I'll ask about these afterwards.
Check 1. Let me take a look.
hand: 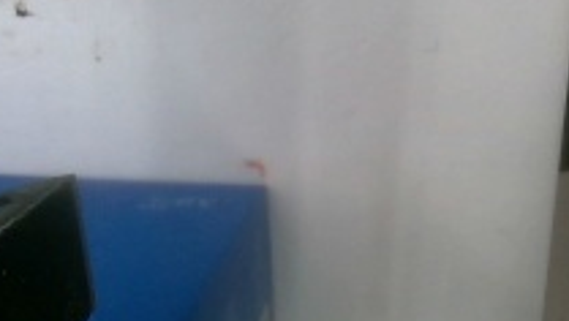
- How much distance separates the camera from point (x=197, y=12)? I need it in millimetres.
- Somewhere near 281 mm.
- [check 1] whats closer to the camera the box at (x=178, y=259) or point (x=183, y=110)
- It looks like the box at (x=178, y=259) is nearer.
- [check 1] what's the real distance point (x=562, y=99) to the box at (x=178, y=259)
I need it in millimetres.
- They're about 184 mm apart.
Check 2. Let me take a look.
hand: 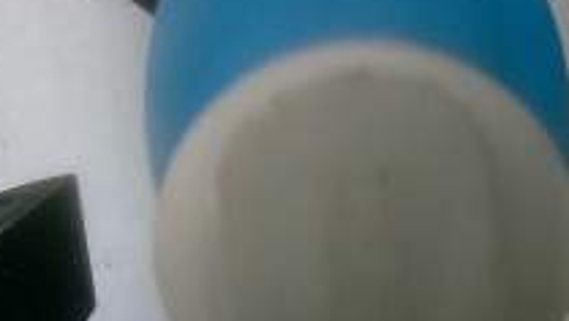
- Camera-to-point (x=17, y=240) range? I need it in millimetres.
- Estimated at 95 mm.
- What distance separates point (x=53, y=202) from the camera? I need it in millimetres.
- 106 mm, roughly.
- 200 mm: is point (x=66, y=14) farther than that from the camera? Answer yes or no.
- yes
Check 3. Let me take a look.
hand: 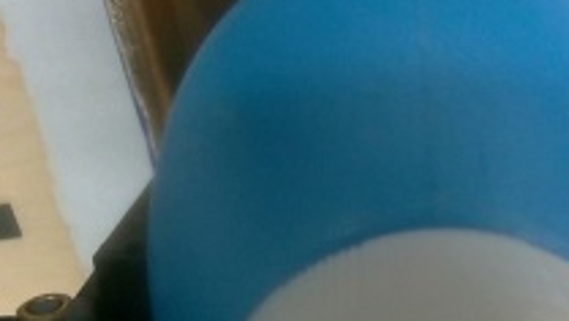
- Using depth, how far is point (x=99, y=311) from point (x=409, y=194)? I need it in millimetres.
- About 49 mm.
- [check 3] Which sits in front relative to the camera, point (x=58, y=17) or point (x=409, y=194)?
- Pretty sure it's point (x=409, y=194).
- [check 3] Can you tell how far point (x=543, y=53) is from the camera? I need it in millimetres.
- Somewhere near 77 mm.
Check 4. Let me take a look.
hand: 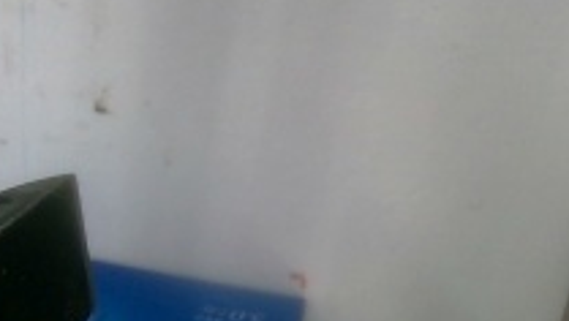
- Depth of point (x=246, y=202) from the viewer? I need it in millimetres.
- Estimated at 311 mm.
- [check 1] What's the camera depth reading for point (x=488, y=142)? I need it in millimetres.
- Approximately 275 mm.
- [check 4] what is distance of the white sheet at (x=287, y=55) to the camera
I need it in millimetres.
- 286 mm, roughly.
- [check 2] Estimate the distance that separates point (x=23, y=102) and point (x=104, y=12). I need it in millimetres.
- Estimated: 57 mm.
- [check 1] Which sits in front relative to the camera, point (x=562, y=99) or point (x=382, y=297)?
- Point (x=562, y=99) is nearer.
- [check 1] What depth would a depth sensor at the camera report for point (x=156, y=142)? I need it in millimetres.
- Roughly 305 mm from the viewpoint.
